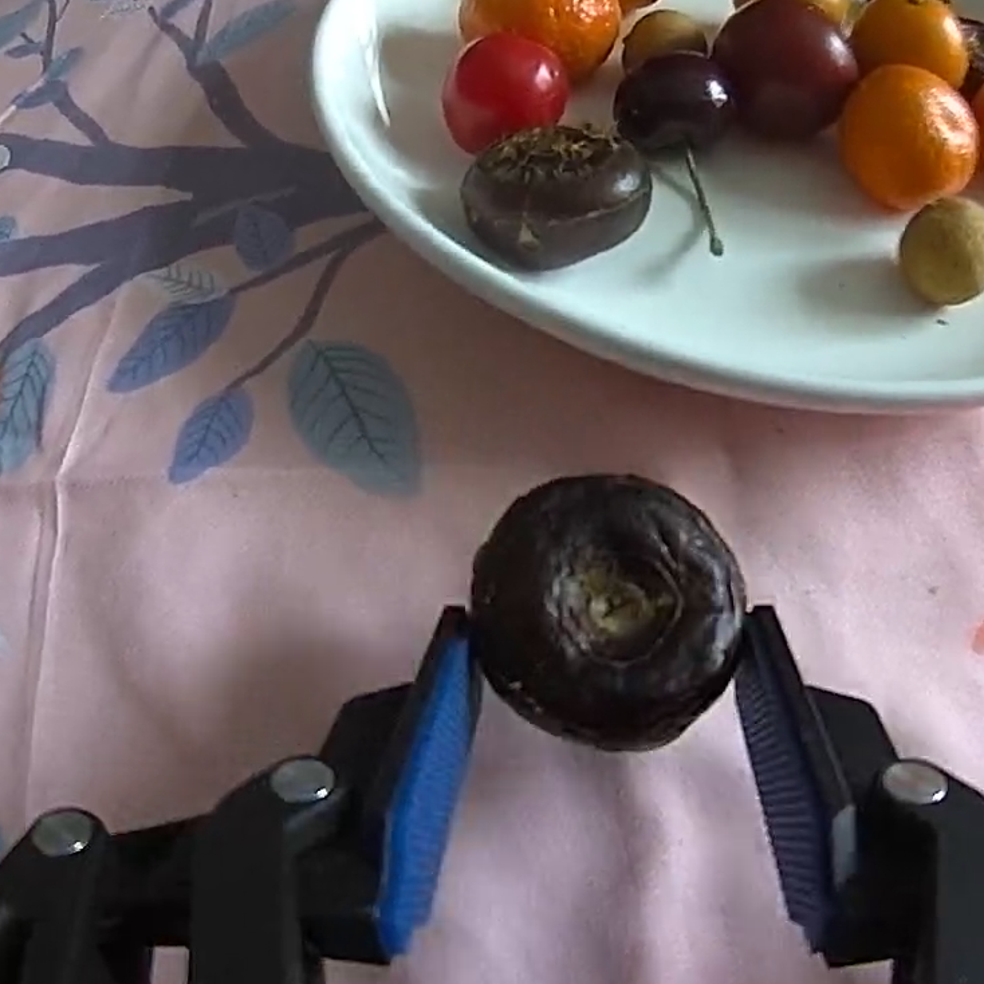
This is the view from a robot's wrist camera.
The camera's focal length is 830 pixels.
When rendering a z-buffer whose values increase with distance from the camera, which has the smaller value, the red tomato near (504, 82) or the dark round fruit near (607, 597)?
The dark round fruit
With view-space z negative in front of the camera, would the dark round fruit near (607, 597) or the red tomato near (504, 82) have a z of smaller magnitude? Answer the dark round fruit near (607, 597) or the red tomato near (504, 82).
The dark round fruit
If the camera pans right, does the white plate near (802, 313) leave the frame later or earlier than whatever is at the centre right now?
Later
